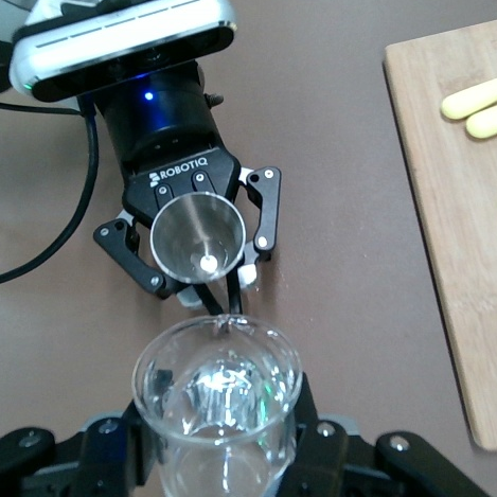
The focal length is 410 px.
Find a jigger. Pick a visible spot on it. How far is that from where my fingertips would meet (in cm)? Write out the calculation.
Where the fingertips would meet: pixel (229, 393), depth ≈ 16.4 cm
Jigger: pixel (198, 227), depth ≈ 22.5 cm
Forward = object depth - fingertip depth = 22.5 - 16.4 = 6.1 cm
Right of the fingertips ≈ -2.1 cm
Down from the fingertips ≈ -6.9 cm
Straight-line distance = √(forward² + right² + down²) = √(6.1² + (-2.1)² + (-6.9)²) = 9.4 cm
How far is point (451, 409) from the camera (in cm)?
28.3
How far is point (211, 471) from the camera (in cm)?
12.1
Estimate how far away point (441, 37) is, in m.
0.352
